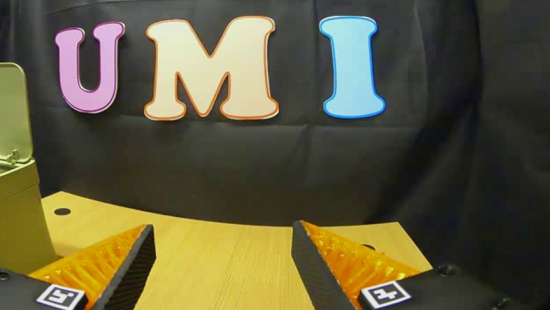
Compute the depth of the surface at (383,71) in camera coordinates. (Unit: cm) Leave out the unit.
69.7
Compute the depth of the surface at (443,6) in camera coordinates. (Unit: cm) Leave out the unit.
64.8
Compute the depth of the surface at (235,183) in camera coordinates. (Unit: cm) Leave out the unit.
76.9
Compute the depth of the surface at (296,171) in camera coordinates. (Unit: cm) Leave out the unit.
76.1
